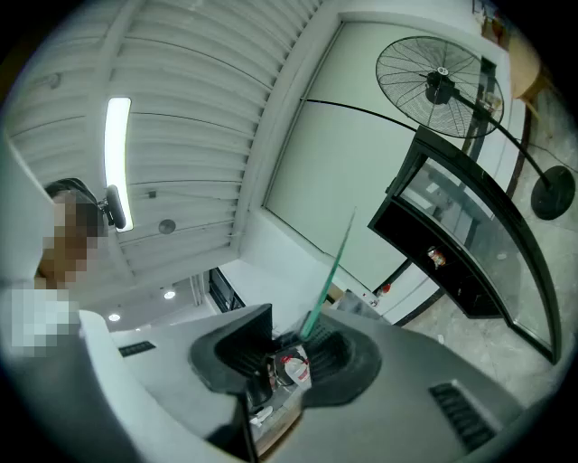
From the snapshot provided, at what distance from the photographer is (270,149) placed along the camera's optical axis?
169.8cm

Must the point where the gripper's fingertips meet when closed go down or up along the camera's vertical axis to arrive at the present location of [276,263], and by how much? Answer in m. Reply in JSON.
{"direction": "down", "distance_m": 0.363}

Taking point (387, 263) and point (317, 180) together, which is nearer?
point (387, 263)

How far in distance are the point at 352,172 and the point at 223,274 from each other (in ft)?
11.91

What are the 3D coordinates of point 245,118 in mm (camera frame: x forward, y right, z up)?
(1409, -602, 1522)

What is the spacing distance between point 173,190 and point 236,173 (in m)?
0.89

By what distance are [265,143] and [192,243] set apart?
187.7 cm

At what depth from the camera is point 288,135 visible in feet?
5.48

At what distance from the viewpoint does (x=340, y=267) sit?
1621mm

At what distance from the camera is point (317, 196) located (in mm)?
1643

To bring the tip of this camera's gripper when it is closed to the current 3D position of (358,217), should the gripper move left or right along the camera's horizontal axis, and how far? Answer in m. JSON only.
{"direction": "right", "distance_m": 0.736}

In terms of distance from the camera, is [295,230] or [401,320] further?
[295,230]

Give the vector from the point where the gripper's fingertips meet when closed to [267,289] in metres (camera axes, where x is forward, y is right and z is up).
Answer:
(2.201, -0.413, -0.896)

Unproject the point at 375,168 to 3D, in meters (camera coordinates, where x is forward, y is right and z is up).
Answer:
(1.168, 0.839, 0.676)

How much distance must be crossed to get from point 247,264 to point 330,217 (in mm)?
1782

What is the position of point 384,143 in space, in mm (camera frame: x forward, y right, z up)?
(1044, 913, 914)

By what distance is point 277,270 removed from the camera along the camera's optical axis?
2.06 m

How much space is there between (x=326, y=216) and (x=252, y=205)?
1.19m

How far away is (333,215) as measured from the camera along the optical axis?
1.56 meters

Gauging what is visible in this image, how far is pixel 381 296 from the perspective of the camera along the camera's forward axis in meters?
1.32

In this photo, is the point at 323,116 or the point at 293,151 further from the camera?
the point at 293,151

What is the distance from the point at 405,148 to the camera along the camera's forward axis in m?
0.94

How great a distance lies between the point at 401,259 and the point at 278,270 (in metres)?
1.61

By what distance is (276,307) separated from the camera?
7.426 ft

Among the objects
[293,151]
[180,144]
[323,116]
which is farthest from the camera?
[293,151]

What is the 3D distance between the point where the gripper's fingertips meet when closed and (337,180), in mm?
1588

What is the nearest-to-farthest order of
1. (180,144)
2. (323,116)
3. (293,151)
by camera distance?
(180,144)
(323,116)
(293,151)
